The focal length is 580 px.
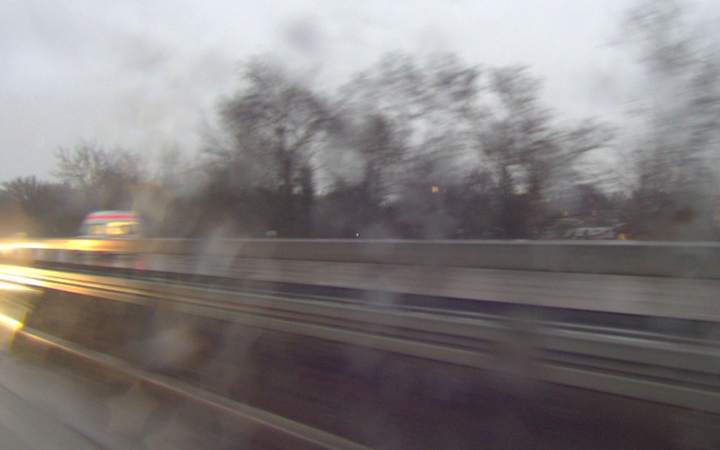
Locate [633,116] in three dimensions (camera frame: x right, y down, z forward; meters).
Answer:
(9.55, -3.68, 19.32)

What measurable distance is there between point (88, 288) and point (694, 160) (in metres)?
21.5

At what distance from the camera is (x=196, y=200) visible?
4537 cm

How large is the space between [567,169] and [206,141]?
1104 inches

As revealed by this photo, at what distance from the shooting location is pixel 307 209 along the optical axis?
4029cm

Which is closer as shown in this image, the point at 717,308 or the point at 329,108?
the point at 717,308

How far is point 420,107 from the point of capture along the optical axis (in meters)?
26.9

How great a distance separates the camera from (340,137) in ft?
110

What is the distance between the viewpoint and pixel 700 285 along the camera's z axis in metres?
2.89

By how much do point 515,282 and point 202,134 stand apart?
41348mm

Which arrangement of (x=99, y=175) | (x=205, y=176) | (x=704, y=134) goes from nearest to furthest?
(x=704, y=134), (x=205, y=176), (x=99, y=175)

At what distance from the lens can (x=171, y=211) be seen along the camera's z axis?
5155 centimetres

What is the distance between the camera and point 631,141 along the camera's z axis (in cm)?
2000

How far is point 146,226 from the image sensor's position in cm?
2990

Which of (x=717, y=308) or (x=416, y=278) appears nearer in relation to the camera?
(x=717, y=308)

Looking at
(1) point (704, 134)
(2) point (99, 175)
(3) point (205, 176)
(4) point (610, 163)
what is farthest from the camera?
(2) point (99, 175)

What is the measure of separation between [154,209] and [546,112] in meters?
35.2

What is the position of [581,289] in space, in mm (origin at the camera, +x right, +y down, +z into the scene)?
(1338, 380, 3374)

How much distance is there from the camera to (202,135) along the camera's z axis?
139 feet

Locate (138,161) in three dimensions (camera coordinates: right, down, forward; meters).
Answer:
(-16.88, -4.71, 46.31)

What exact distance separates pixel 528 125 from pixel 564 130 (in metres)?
1.61

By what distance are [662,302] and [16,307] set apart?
11768 millimetres
